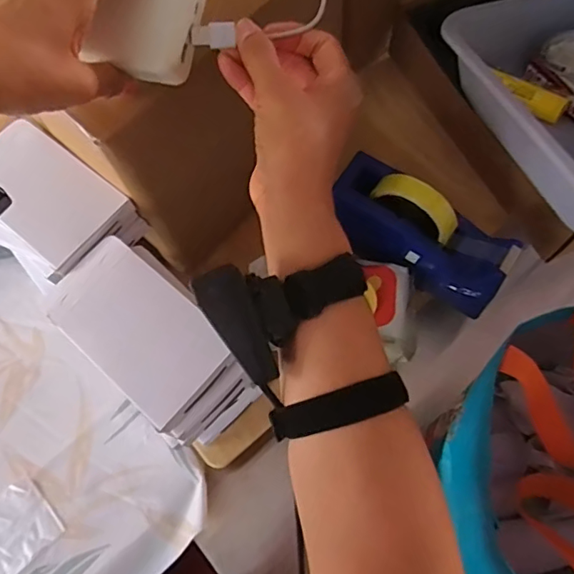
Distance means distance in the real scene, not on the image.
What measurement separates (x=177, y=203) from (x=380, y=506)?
30.1cm

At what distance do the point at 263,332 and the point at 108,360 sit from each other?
0.556ft

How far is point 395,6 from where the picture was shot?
25.96 inches

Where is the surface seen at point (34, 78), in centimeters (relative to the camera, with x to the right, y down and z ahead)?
(-14.4, -11.8, 29.3)

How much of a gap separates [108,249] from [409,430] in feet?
0.941

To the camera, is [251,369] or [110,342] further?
[110,342]

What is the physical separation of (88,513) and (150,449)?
0.086 meters

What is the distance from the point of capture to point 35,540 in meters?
0.524

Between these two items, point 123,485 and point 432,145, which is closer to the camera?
point 123,485

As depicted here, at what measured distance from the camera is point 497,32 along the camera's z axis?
2.007 ft

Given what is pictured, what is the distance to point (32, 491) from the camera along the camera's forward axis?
1.772 feet

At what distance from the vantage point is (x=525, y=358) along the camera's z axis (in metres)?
0.379

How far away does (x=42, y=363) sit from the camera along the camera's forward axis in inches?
23.44

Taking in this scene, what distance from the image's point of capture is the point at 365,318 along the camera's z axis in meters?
0.305

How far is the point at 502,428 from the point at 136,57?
1.450 feet

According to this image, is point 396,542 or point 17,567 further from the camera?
point 17,567

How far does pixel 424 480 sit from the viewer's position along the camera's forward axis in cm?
28.1

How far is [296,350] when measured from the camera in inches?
12.00

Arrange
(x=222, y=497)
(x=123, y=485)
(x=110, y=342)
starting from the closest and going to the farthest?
(x=110, y=342) < (x=123, y=485) < (x=222, y=497)

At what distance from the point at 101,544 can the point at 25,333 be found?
10.08 inches

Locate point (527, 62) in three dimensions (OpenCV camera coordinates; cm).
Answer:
(29.4, -27.4, 63.0)

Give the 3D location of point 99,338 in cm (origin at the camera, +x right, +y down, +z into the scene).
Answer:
(-15.0, 4.1, 41.2)

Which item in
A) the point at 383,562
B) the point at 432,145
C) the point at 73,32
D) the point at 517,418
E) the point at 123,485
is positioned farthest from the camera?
the point at 432,145
